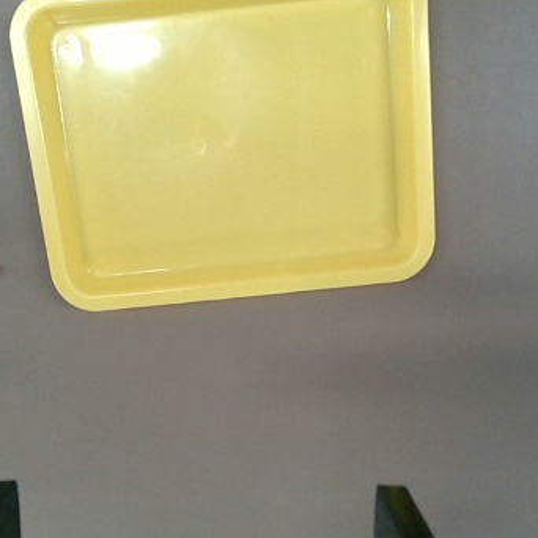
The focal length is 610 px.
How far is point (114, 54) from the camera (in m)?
0.511
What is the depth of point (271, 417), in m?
0.587
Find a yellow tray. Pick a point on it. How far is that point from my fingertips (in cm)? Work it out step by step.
Where the fingertips would meet: pixel (203, 499), depth: about 16.4 cm
Yellow tray: pixel (224, 134), depth: about 52.6 cm
Ahead = object depth - fingertip depth = 52.6 - 16.4 = 36.2 cm
Right of the fingertips: about -0.6 cm
Down from the fingertips: about -18.4 cm
Straight-line distance = sqrt(ahead^2 + right^2 + down^2) = sqrt(36.2^2 + (-0.6)^2 + (-18.4)^2) = 40.6 cm
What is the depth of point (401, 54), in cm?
50.0
